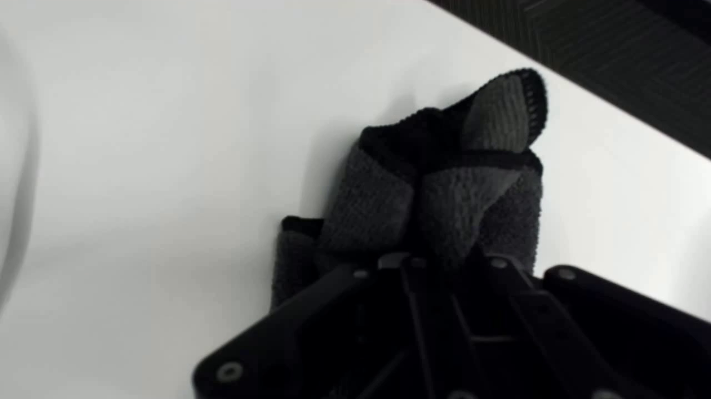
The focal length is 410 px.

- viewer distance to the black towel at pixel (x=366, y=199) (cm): 15.1
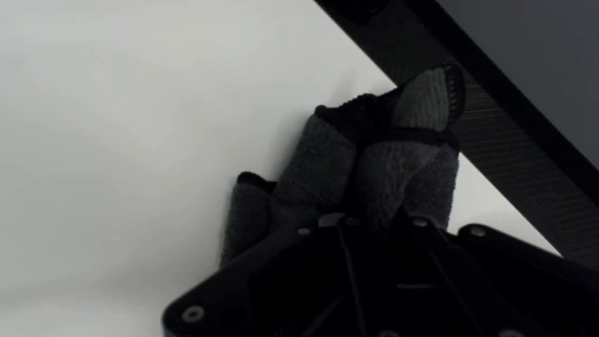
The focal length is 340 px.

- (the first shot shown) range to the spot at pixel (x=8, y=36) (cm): 17.3
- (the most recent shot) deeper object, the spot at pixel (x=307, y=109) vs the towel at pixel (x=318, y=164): spot at pixel (x=307, y=109)
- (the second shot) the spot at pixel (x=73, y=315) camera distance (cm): 13.5
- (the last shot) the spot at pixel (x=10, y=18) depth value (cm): 16.7
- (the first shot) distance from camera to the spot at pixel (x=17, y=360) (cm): 15.4
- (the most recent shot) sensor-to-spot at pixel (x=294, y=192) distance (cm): 14.8
